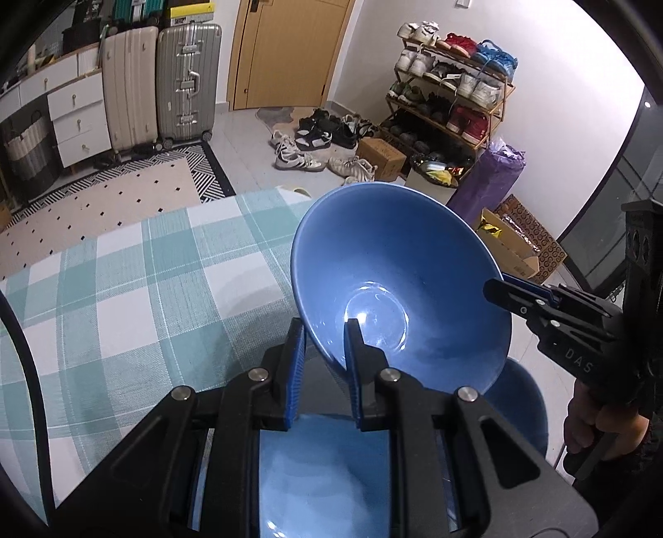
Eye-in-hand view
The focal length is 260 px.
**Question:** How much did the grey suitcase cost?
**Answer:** Can't tell from the photo

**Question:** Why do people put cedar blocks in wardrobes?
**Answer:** Cedar blocks help keep moths away and leave clothes smelling fresh.

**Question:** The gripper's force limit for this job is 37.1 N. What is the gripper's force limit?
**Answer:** 37.1 N

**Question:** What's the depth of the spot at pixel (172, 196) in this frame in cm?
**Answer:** I'd estimate 97.3cm.

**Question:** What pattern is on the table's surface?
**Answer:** Checks in teal and white

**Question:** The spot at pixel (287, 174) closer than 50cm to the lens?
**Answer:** No

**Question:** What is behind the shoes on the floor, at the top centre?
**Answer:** Door

